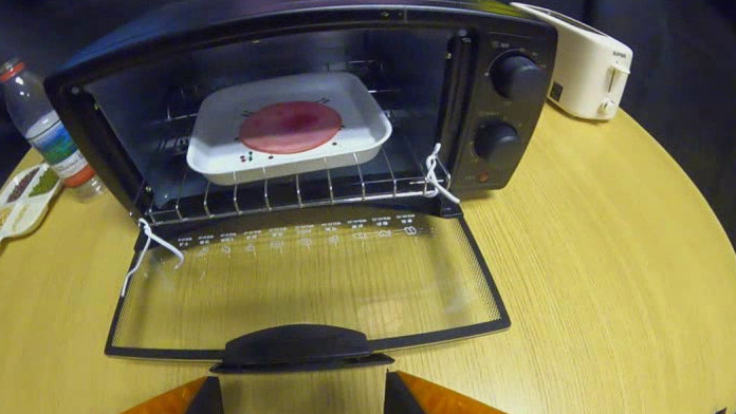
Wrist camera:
- How do the door near (304, 288) and the spot at (491, 36) compare, which is closer to the camera?
- The spot at (491, 36)
- Estimate the real-world distance between the spot at (41, 115) and the door near (304, 288).
- 35.0 cm
- how far is the spot at (103, 54) from the spot at (502, 219) in real life
- 35.1 cm
- I need the actual distance from the spot at (491, 36) to the spot at (455, 297), not the on-screen one.
- 20.9 cm
- Quick one: depth of the spot at (455, 297)?
- 24.6 cm
- Not the pixel distance, the real one: how far is the spot at (470, 281) from the spot at (407, 177)?
- 10.5 cm
- Tell me which of the spot at (502, 219) and the spot at (470, 281) sits nearer to the lens.
- The spot at (470, 281)
